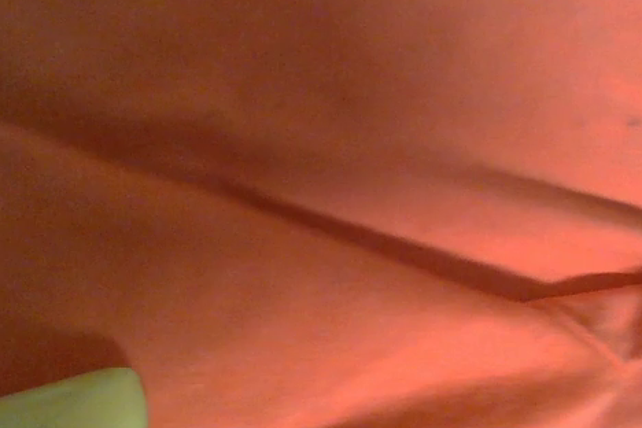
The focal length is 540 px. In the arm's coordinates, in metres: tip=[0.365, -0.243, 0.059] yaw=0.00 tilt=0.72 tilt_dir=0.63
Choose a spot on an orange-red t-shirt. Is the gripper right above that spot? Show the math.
Orange-red t-shirt: at (395, 139)
Where the gripper would land: (312, 333)
Gap right in the image ≈ 0.024 m
Gap up in the image ≈ 0.046 m
Image right, in the arm's axes = (cos(yaw), sin(yaw)) = (cos(0.00), sin(0.00)) = (1.000, 0.000)
Image up, in the arm's axes = (-sin(yaw), cos(yaw)) = (0.000, 1.000)
Move = gap right × image right + gap up × image up = 0.024 × (1.000, 0.000) + 0.046 × (0.000, 1.000) = (0.024, 0.046) m
New position = tip + move = (0.365, -0.243) + (0.024, 0.046) = (0.389, -0.197) m
Length of the move = √(0.024² + 0.046²) = 0.052 m
Lined up (within 0.02 m)? 0.052 ≥ 0.02, so no
